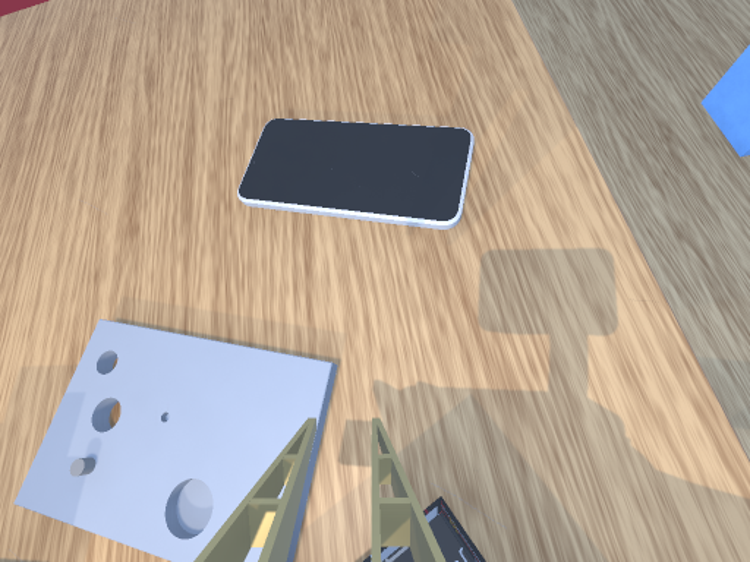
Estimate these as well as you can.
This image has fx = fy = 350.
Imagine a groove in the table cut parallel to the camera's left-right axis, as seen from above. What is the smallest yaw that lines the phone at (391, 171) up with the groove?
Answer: 13 degrees.
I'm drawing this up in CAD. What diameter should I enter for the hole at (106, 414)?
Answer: 2 cm.
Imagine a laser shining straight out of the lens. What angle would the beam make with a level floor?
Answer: 67 degrees.
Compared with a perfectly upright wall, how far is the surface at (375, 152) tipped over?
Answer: 90 degrees.
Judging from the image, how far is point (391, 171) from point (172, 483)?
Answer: 21 cm.
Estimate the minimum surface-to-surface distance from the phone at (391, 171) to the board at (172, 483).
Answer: 9 cm.
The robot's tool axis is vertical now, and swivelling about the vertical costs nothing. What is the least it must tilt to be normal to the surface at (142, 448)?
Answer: 0 degrees.
